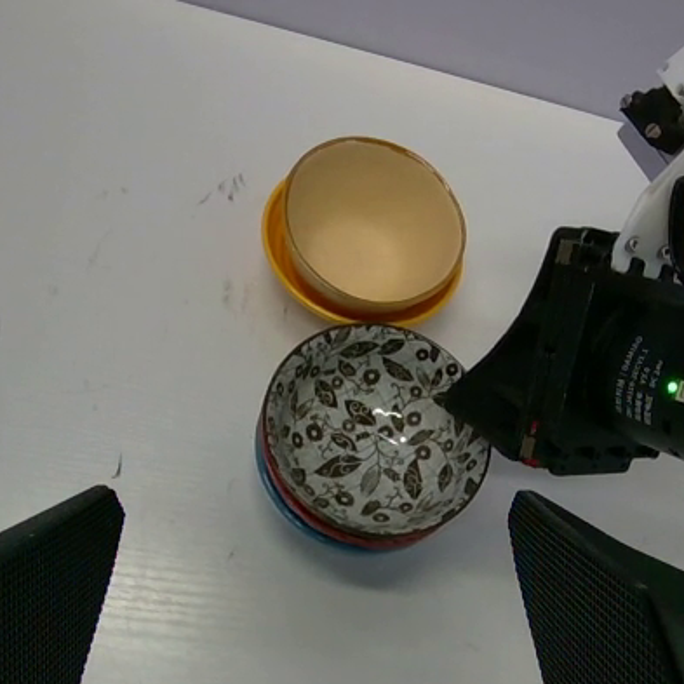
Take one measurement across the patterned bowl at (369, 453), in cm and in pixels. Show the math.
True size ≈ 11.3 cm
Edges: (334, 327), (409, 533)
Size in the image = √((409 − 334)² + (533 − 327)²) = 219 px
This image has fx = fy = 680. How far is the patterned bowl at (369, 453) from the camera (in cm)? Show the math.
Depth = focal length × true size ÷ size in the image = 680 × 11.3 ÷ 219 = 35.1 cm
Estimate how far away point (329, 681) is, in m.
0.360
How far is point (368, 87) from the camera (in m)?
0.532
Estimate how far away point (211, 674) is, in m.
0.349
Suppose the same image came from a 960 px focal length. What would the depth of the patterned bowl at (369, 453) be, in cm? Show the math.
Depth = focal length × true size ÷ size in the image = 960 × 11.3 ÷ 219 = 49.5 cm
